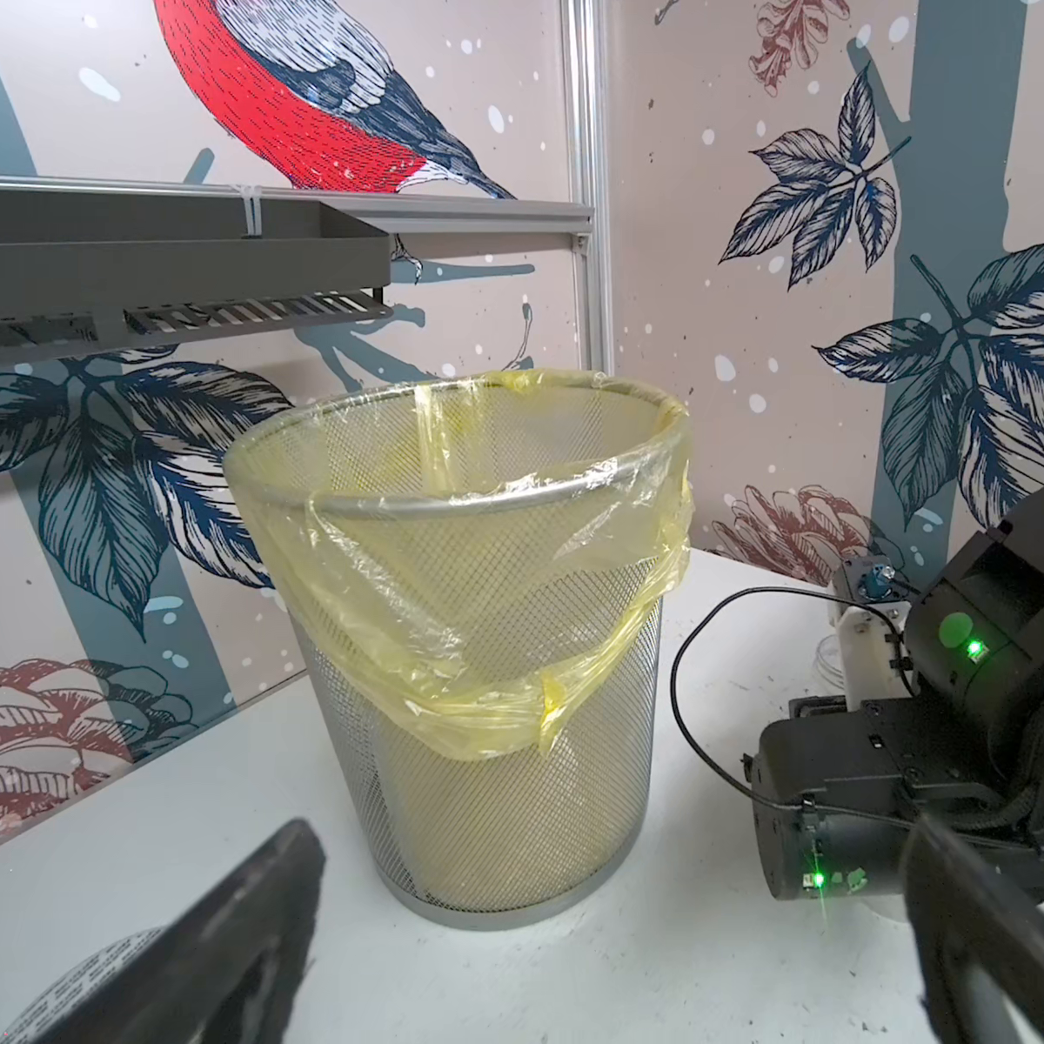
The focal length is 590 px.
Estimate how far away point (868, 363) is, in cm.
64.6
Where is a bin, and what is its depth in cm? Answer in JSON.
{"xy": [467, 519], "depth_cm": 24.5}
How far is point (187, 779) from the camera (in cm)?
48.7
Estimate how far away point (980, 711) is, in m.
0.219
